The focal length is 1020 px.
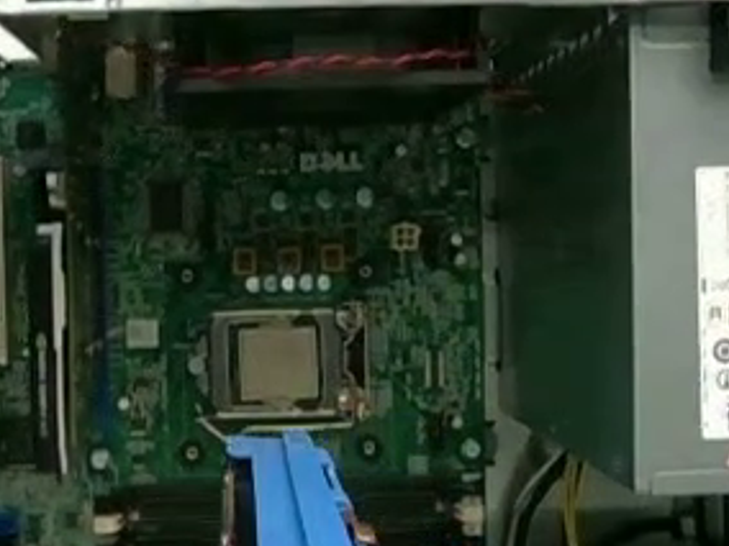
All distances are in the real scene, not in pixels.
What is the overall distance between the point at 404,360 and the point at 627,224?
0.15 m

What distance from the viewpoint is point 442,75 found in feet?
0.95

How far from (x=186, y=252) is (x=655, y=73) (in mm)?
205

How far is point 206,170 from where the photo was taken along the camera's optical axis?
1.384ft

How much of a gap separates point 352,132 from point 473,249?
7.1 cm

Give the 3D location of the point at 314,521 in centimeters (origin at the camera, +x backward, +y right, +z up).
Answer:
(-18.2, -0.9, -4.5)

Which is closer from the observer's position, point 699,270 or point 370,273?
point 699,270

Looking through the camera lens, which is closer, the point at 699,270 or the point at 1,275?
the point at 699,270

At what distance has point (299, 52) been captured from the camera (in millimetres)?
284

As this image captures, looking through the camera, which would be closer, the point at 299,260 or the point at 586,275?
the point at 586,275

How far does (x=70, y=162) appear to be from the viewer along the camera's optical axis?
0.36 meters

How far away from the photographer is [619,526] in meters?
0.46

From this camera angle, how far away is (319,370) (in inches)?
16.76

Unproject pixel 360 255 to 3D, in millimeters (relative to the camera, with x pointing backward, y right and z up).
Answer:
(-431, -3, 8)

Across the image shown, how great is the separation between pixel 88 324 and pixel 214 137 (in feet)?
0.32

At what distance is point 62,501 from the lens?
41.6 centimetres

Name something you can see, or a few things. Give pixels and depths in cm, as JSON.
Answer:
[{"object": "motherboard", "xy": [242, 288], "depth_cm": 42.4}]

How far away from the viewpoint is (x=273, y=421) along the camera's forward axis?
1.393 feet
